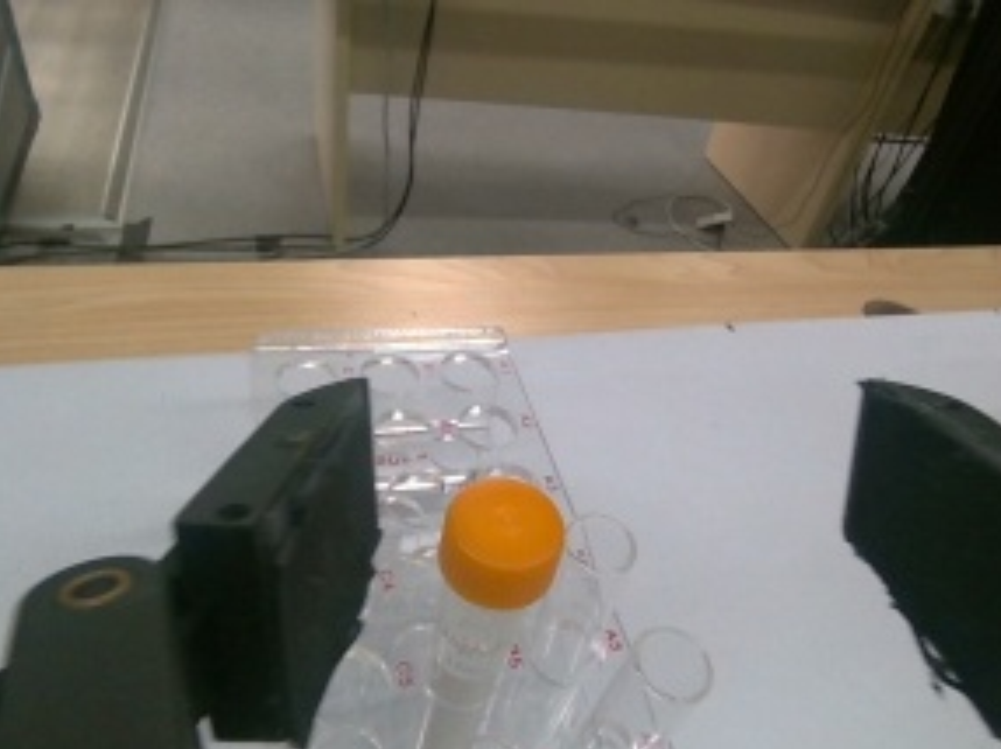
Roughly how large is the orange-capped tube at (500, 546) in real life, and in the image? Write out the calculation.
Actual size ≈ 2.2 cm
Edges: (485, 608), (517, 482)
Size in pixels = √((517 - 485)² + (608 - 482)²) = 130 px
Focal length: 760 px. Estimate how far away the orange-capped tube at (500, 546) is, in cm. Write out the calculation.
Distance = focal length · actual size / size in pixels = 760 · 2.2 / 130 = 12.9 cm
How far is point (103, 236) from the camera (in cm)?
148.1
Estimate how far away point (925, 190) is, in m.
1.38
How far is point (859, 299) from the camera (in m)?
0.50
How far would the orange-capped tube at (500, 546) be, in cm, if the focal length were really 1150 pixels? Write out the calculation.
Distance = focal length · actual size / size in pixels = 1150 · 2.2 / 130 = 19.5 cm
